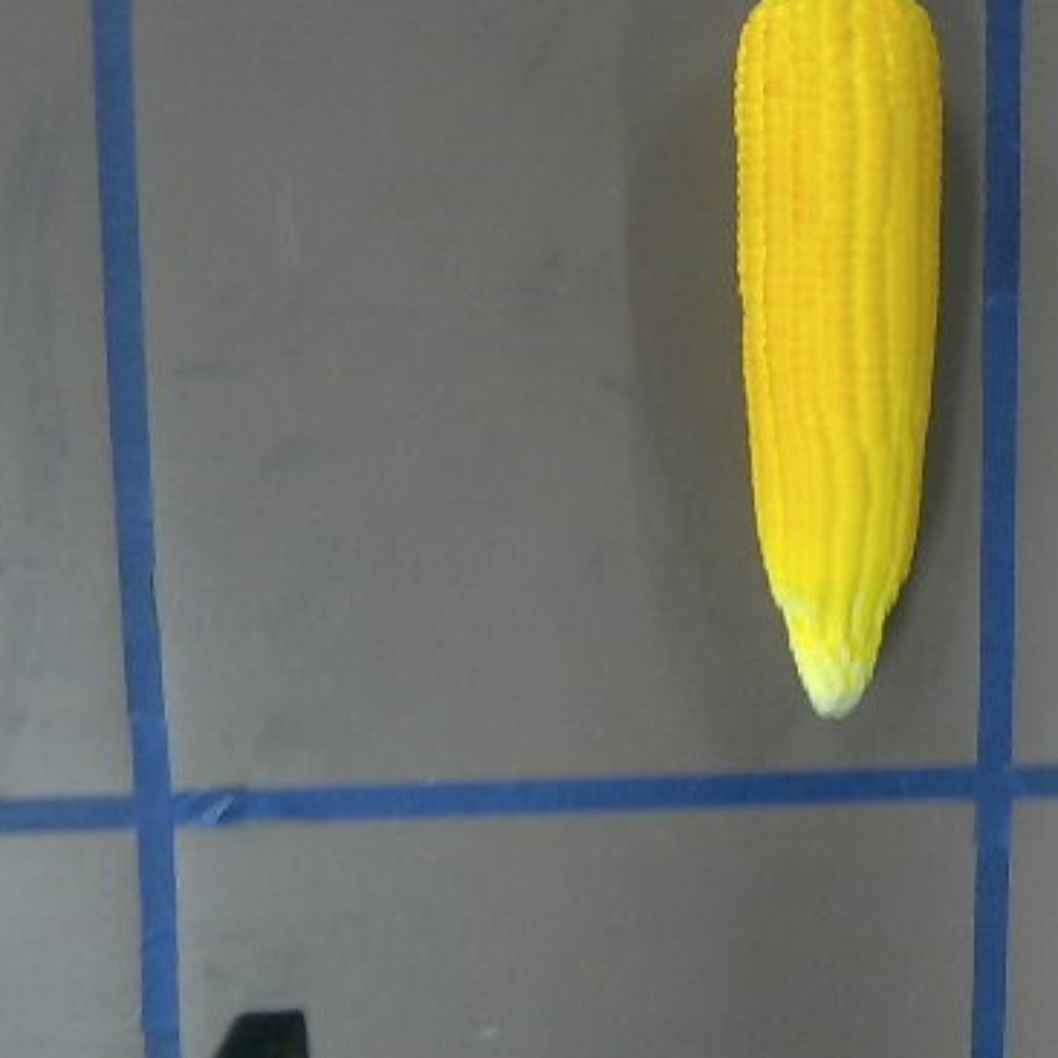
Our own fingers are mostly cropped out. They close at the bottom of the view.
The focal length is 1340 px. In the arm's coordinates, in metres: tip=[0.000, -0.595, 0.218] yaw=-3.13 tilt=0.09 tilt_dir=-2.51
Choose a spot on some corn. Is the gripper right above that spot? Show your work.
Corn: pixel (839, 53)
Going straight down, the gripper lands at: (604, 718)
Error right in the image ≈ 0.056 m
Error up in the image ≈ 0.165 m
Image right, in the arm's axes = (cos(yaw), sin(yaw)) = (cos(-3.13), sin(-3.13)) = (-1.000, -0.012)
Image up, in the arm's axes = (-sin(yaw), cos(yaw)) = (0.012, -1.000)
Move = error right · image right + error up · image up = 0.056 · (-1.000, -0.012) + 0.165 · (0.012, -1.000) = (-0.054, -0.166) m
Goal = tip + move = (0.000, -0.595) + (-0.054, -0.166) = (-0.054, -0.761) m
Length of the move = √((-0.054)² + (-0.166)²) = 0.175 m
Lined up (within 0.02 m)? 0.175 ≥ 0.02, so no
